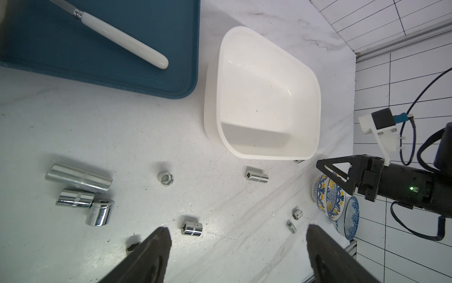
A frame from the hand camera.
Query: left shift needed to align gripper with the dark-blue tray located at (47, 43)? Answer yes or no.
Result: Yes
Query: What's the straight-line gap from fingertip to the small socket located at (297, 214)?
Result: Roughly 0.368 m
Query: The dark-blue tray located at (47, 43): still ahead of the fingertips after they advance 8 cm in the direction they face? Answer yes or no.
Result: Yes
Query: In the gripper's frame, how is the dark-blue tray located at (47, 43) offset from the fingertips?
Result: Left: 0.171 m, up: 0.097 m and forward: 0.107 m
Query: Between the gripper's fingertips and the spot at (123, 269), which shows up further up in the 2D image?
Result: The gripper's fingertips
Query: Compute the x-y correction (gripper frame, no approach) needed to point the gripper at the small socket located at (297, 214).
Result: Right: 0.166 m and down: 0.247 m
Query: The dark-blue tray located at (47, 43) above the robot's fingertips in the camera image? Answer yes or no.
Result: Yes
